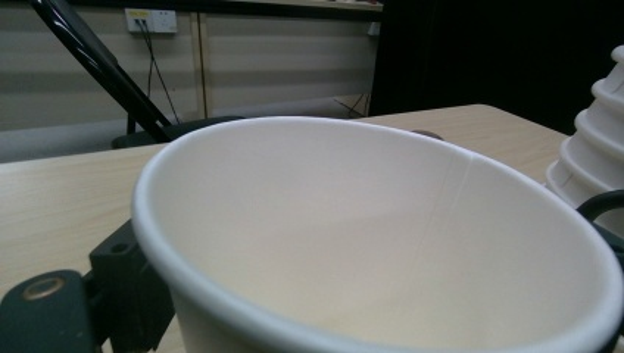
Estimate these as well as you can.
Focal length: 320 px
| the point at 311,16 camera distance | 1.123m |
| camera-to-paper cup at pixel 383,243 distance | 0.101m |
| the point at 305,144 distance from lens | 0.097m |
